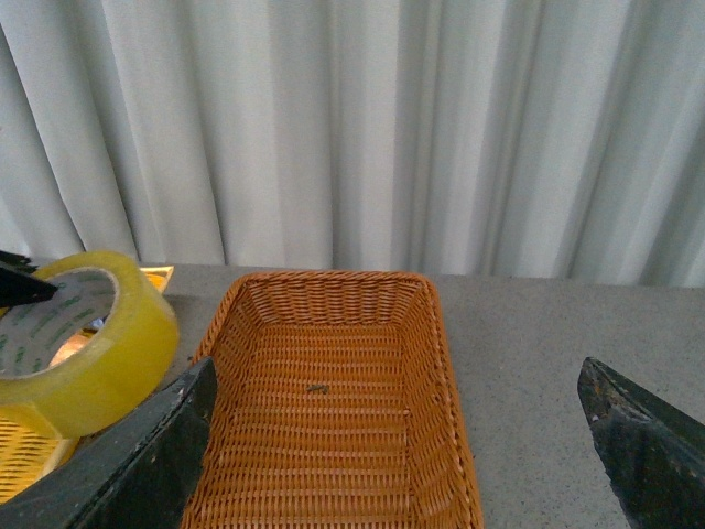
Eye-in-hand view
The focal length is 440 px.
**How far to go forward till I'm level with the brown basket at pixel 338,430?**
The axial distance from the jaws to the brown basket at pixel 338,430 is 20.3cm.

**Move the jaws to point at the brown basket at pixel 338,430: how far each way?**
The alignment correction needed for the brown basket at pixel 338,430 in the gripper's frame is 2.2cm to the left and 26.5cm down.

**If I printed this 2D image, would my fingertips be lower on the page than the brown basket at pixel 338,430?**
No.

